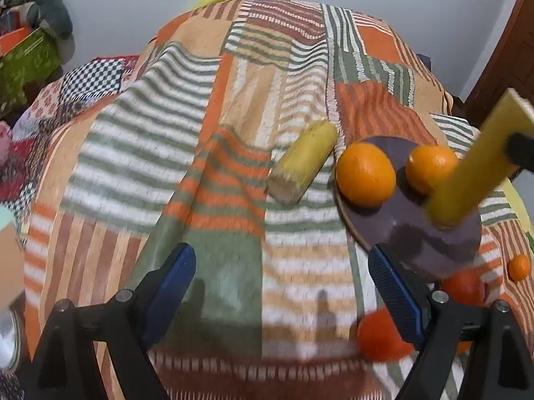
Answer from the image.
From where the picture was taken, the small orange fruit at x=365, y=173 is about 206 mm away.
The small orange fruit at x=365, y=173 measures 59 mm across.
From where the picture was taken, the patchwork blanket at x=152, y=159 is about 222 mm away.
